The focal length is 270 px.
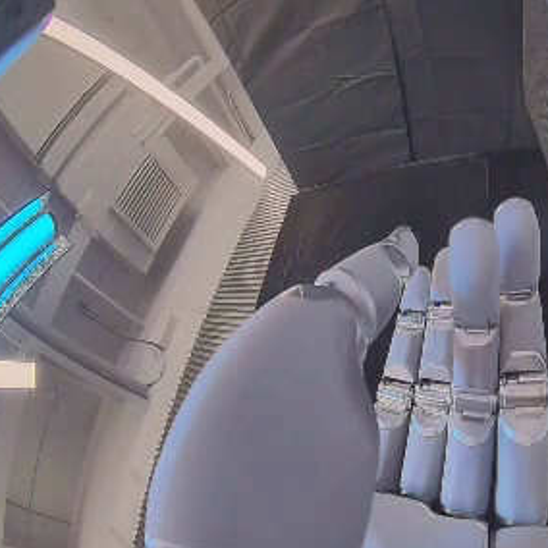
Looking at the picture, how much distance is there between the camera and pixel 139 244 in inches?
71.48

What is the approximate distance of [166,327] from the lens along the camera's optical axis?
1.71 meters

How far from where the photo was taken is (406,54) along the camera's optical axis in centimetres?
96.3

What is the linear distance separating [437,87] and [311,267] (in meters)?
0.91

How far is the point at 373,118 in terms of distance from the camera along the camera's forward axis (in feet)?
3.92

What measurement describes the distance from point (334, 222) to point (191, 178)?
1.24 meters

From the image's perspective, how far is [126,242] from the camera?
175.7cm

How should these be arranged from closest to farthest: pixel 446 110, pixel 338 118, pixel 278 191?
pixel 446 110 < pixel 338 118 < pixel 278 191

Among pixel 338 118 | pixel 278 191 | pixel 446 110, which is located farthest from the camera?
pixel 278 191

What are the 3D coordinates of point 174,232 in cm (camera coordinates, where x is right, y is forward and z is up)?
(-86.0, 225.8, 30.1)

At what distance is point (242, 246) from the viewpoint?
1691mm

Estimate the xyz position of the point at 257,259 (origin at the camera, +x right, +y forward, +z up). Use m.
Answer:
(-0.093, 1.509, 0.067)

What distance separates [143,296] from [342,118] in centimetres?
171.3

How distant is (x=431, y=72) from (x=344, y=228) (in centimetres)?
73.0

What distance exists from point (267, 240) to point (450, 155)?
3.493 feet

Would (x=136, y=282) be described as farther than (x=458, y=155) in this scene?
Yes

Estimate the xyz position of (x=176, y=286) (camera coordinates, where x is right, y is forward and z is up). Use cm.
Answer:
(-70.4, 187.9, -5.2)

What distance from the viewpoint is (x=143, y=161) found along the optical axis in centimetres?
175.7

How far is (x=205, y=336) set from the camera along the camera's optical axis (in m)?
1.45

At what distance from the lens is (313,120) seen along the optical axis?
1.35 metres

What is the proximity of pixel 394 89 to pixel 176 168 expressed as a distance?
1.51 metres

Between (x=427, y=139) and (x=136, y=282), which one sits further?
(x=136, y=282)

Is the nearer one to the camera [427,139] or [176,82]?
[427,139]
